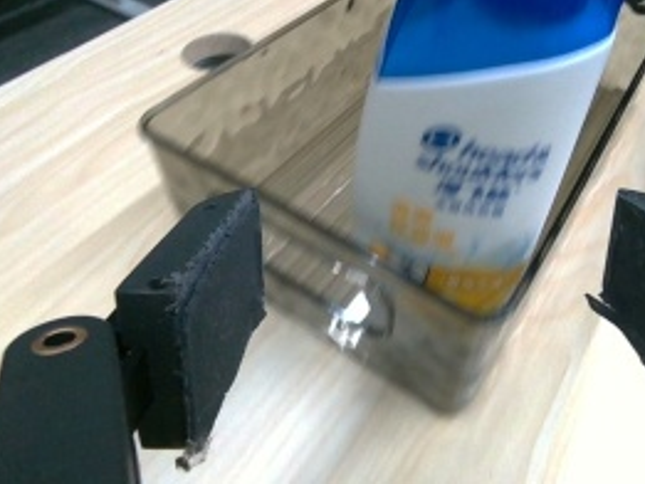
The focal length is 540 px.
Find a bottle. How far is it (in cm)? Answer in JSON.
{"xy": [497, 40], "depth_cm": 11.4}
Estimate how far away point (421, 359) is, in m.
0.19
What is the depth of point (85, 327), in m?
0.07
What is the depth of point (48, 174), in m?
0.29
